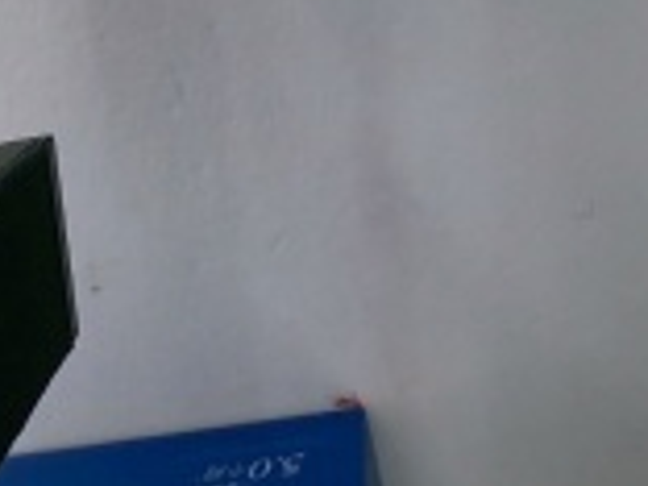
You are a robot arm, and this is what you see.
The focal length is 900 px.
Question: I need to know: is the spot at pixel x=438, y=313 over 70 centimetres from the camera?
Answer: no

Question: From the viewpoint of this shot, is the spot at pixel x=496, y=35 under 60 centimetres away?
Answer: yes

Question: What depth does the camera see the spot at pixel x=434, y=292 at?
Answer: It's 30 centimetres away.

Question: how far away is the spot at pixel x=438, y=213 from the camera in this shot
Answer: Maybe 29 centimetres.

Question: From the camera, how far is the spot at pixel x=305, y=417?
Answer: Depth: 32 centimetres.

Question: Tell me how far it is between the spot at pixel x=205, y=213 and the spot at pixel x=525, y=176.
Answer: Roughly 10 centimetres in a straight line.

